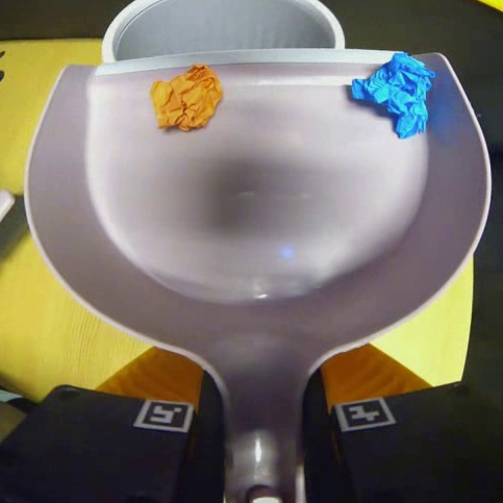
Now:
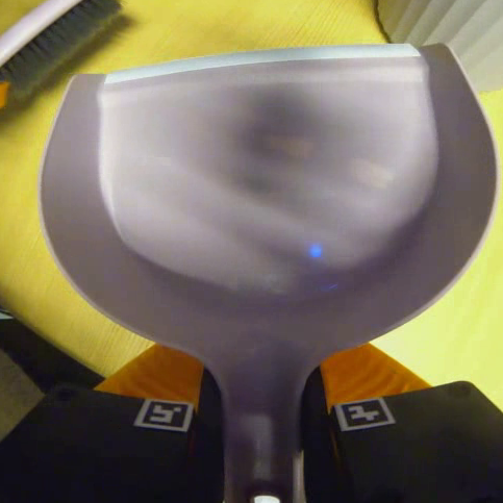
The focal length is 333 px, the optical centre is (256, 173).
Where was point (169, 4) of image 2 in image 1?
hidden
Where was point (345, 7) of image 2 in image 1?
hidden
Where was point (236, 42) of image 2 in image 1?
hidden
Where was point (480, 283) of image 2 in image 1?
hidden
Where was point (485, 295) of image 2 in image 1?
hidden
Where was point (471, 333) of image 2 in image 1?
hidden
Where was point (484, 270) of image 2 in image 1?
hidden
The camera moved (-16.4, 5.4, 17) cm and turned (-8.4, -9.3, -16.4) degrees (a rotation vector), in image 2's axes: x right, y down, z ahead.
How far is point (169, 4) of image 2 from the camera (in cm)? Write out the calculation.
In image 1: hidden, so can't triangulate
Depth ≈ 28.6 cm
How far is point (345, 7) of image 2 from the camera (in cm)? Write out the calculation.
In image 1: hidden, so can't triangulate
Depth ≈ 27.5 cm
